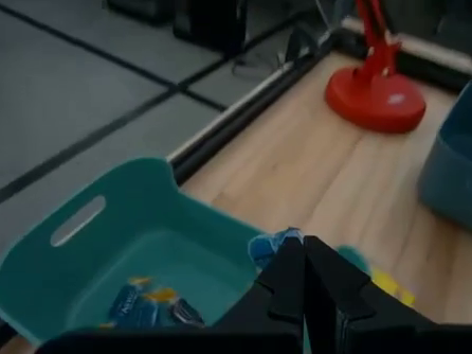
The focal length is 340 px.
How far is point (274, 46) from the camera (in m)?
2.514
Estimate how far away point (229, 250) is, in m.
0.289
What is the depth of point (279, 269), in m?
0.080
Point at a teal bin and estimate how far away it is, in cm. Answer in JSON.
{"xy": [84, 254], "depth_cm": 25.2}
